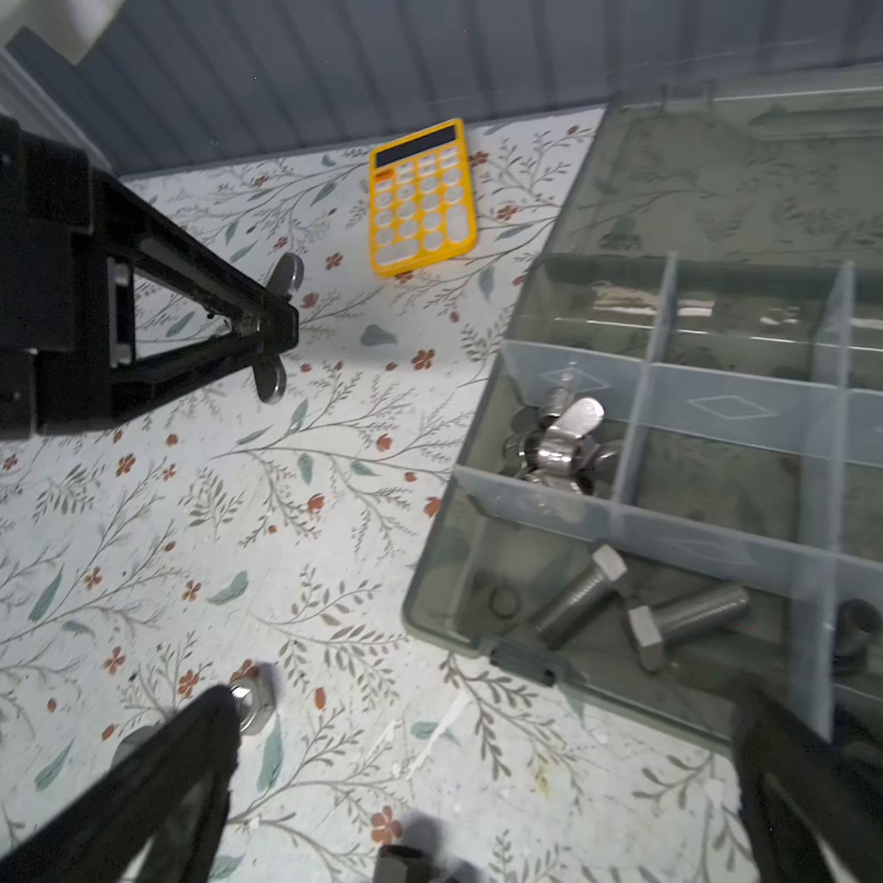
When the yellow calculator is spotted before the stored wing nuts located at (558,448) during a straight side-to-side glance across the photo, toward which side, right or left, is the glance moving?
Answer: Right.
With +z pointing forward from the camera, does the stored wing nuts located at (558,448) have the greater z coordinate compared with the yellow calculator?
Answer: No.
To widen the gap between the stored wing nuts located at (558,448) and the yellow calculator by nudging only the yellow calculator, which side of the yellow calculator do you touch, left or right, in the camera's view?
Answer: Right.
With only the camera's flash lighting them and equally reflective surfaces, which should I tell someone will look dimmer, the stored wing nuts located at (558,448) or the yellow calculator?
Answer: The yellow calculator.
